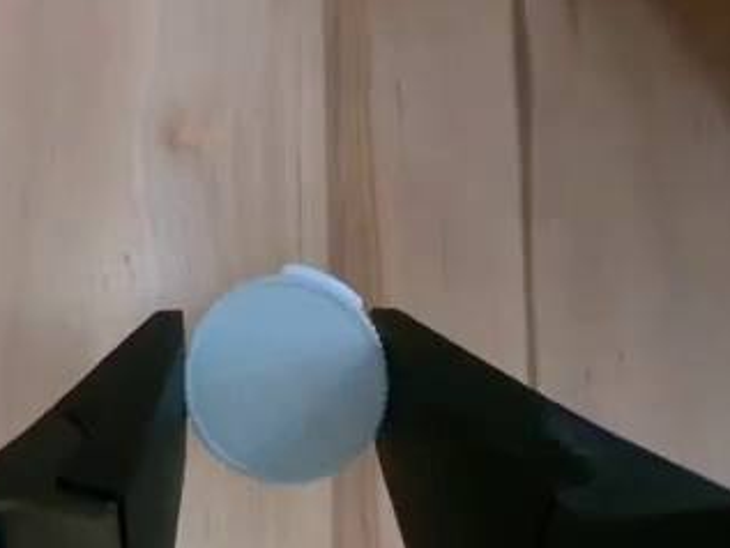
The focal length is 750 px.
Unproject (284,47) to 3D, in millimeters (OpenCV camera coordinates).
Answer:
(-18, -52, 167)

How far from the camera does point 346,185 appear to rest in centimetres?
16.8

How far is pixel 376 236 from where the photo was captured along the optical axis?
169mm

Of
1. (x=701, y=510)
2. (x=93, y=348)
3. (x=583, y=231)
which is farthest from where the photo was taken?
(x=583, y=231)

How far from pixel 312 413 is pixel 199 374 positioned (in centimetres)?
1.5

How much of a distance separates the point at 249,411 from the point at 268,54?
0.326ft

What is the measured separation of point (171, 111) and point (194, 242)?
30mm

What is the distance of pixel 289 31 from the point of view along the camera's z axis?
0.548ft

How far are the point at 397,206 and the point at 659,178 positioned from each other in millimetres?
60

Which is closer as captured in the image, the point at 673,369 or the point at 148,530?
the point at 148,530

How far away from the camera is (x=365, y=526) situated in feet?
0.543

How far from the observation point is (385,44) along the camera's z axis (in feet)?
0.561

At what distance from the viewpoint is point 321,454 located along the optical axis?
0.313ft

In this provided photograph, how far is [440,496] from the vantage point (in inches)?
3.46

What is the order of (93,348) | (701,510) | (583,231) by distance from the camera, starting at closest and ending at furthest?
(701,510) < (93,348) < (583,231)

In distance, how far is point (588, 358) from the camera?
176mm

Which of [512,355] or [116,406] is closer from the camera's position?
[116,406]

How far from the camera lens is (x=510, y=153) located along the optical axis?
17.5 cm

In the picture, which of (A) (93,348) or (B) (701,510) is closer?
(B) (701,510)

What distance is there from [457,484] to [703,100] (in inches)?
5.30

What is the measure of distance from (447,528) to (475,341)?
88mm

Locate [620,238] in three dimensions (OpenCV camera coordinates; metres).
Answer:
(0.055, -0.008, 0.179)

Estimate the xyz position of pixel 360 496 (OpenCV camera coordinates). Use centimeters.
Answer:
(-0.2, 4.7, 16.6)
